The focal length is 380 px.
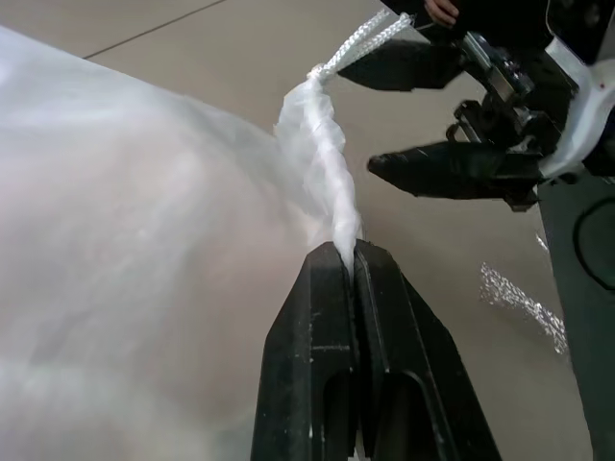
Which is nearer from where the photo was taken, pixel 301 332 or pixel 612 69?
pixel 301 332

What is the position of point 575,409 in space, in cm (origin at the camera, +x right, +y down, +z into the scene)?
(17.4, 11.6, 24.3)

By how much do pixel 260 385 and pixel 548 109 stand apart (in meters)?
0.171

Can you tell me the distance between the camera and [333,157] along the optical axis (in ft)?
0.378

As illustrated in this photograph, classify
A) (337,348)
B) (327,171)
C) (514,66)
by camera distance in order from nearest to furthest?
(337,348), (327,171), (514,66)

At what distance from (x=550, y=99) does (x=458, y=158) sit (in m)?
0.049

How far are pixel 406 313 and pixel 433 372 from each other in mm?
11

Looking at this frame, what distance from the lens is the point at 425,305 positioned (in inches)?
2.72

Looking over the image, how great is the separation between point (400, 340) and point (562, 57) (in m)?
0.158

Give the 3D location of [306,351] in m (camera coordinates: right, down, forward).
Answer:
(0.000, 0.019, 0.061)

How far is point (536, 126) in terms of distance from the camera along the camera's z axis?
167 mm

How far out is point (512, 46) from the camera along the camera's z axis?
16.6 centimetres

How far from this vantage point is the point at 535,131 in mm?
169

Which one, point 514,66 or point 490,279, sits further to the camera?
point 490,279

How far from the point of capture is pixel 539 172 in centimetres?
17.5

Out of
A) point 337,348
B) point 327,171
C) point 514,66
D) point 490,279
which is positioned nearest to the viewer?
point 337,348

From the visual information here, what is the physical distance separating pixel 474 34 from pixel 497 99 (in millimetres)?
32

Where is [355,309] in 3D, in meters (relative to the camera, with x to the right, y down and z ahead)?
(0.009, 0.015, 0.071)

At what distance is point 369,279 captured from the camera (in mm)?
73

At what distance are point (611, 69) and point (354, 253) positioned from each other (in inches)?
5.45

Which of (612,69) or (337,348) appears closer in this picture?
(337,348)

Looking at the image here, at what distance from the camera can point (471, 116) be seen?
0.194m

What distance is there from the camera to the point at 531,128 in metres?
0.167
